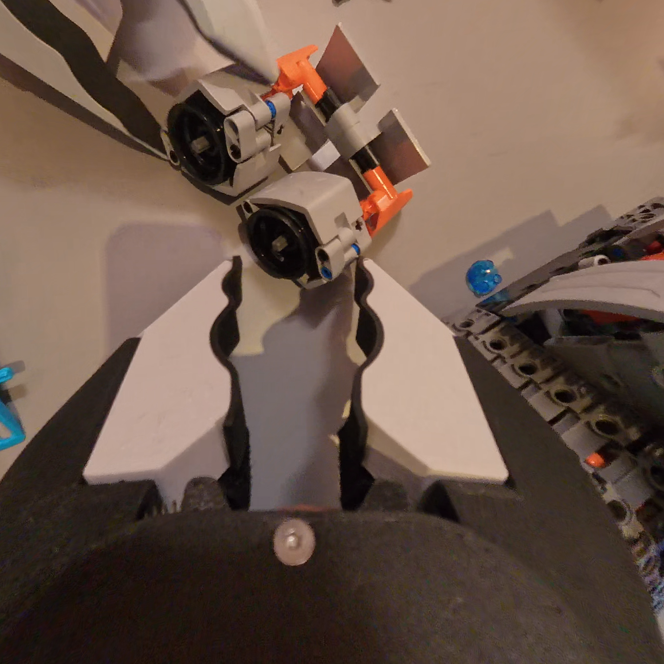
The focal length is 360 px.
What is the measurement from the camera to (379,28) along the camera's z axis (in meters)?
0.174

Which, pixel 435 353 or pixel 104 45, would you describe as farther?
pixel 104 45

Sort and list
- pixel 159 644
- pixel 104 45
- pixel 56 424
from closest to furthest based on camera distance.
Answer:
pixel 159 644
pixel 56 424
pixel 104 45

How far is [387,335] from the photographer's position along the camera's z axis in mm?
95

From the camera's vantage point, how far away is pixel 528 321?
0.140 m

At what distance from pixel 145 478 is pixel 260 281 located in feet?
0.352

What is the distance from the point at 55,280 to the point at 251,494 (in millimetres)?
120

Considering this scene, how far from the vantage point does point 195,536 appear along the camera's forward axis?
5.2cm

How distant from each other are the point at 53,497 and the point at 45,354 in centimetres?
10.7

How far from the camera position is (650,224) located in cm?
13.8

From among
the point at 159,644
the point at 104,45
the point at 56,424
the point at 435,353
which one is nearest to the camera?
the point at 159,644

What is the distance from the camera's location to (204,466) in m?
0.069

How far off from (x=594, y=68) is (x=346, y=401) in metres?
0.235

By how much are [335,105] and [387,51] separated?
8.0 cm

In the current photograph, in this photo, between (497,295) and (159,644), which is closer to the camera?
(159,644)

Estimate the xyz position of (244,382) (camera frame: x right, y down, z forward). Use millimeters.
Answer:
(-39, 21, 155)

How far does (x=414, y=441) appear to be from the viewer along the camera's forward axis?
7.1 cm

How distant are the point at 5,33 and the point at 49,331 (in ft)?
0.344

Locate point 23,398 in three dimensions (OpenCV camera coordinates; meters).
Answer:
(-0.122, 0.026, 0.133)

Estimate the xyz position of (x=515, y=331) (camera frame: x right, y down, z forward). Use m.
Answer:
(0.065, -0.001, 0.135)

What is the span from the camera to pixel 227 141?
115 millimetres

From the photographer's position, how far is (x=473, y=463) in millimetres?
69
